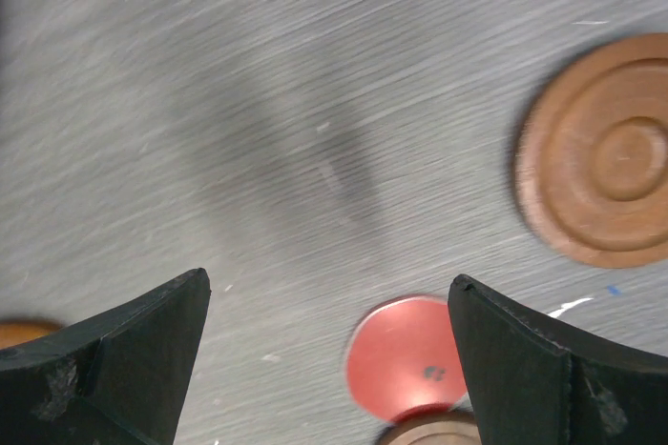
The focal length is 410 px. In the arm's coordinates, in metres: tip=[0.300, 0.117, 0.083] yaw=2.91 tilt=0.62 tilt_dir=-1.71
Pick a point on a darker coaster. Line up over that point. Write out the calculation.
Darker coaster: at (630, 161)
Going straight down, the gripper lands at: (337, 232)
Error right in the picture ~ 0.142 m
Error up in the picture ~ 0.040 m
Picture right, in the arm's axes = (cos(yaw), sin(yaw)) = (cos(2.91), sin(2.91)) = (-0.973, 0.230)
Picture up, in the arm's axes = (-sin(yaw), cos(yaw)) = (-0.230, -0.973)
Move = error right * picture right + error up * picture up = 0.142 * (-0.973, 0.230) + 0.040 * (-0.230, -0.973) = (-0.147, -0.006) m
New position = tip + move = (0.300, 0.117) + (-0.147, -0.006) = (0.153, 0.111) m
Length of the move = sqrt((-0.147)**2 + (-0.006)**2) = 0.147 m
Already lined up (within 0.02 m)? 0.147 >= 0.02, so no
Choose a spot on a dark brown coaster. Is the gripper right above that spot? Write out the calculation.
Dark brown coaster: at (439, 434)
Going straight down, the gripper lands at: (337, 232)
Error right in the picture ~ 0.062 m
Error up in the picture ~ -0.123 m
Picture right, in the arm's axes = (cos(yaw), sin(yaw)) = (cos(2.91), sin(2.91)) = (-0.973, 0.230)
Picture up, in the arm's axes = (-sin(yaw), cos(yaw)) = (-0.230, -0.973)
Move = error right * picture right + error up * picture up = 0.062 * (-0.973, 0.230) + (-0.123) * (-0.230, -0.973) = (-0.032, 0.134) m
New position = tip + move = (0.300, 0.117) + (-0.032, 0.134) = (0.268, 0.251) m
Length of the move = sqrt((-0.032)**2 + 0.134**2) = 0.138 m
Lined up (within 0.02 m)? 0.138 >= 0.02, so no
